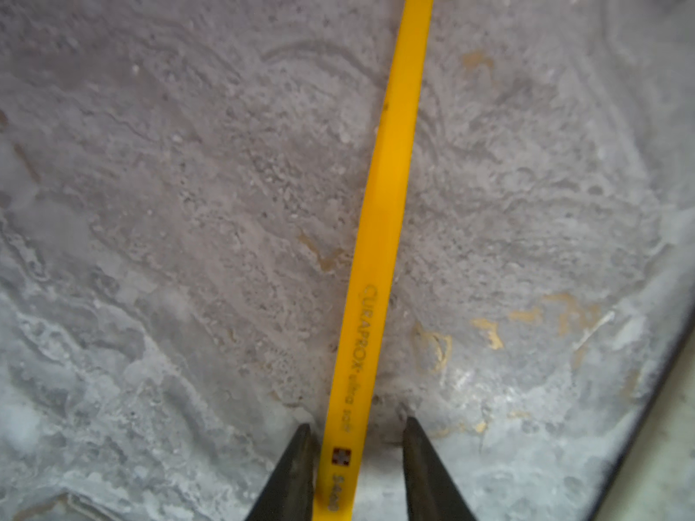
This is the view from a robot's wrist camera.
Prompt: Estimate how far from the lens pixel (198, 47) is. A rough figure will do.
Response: approx. 77 mm

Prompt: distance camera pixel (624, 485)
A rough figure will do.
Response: approx. 91 mm

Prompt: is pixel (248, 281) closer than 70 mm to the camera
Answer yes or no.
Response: no

